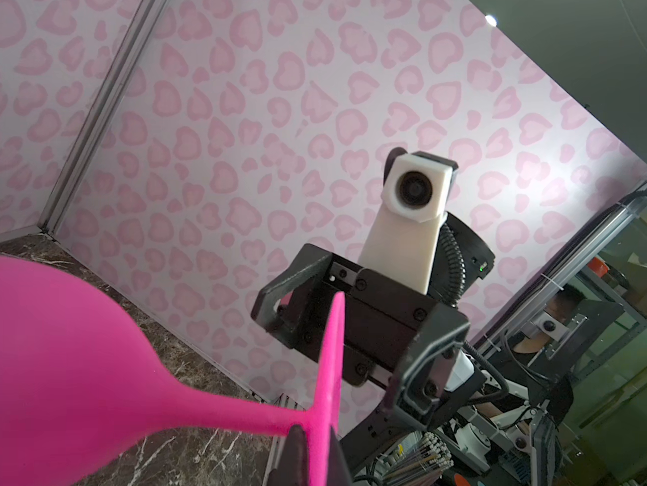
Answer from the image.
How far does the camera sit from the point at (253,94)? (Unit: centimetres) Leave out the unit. 74.3
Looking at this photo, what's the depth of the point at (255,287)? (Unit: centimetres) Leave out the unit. 85.4
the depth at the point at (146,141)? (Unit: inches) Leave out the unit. 30.3
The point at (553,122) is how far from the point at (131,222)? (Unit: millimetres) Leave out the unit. 990
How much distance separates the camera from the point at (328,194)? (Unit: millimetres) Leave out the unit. 793
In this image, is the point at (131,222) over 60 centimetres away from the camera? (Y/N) Y.
